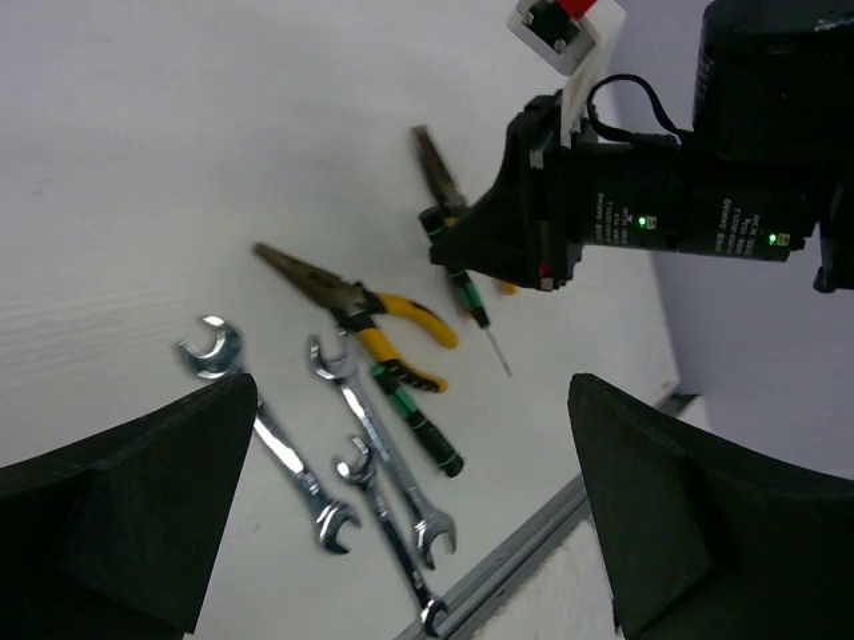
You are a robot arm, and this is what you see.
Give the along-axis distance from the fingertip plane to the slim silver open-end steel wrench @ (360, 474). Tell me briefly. Approximately 52 mm.
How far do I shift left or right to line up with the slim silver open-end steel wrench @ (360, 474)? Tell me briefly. About 37 mm left.
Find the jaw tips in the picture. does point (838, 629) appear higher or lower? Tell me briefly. Point (838, 629) is lower in the picture.
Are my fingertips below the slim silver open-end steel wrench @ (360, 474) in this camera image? No.
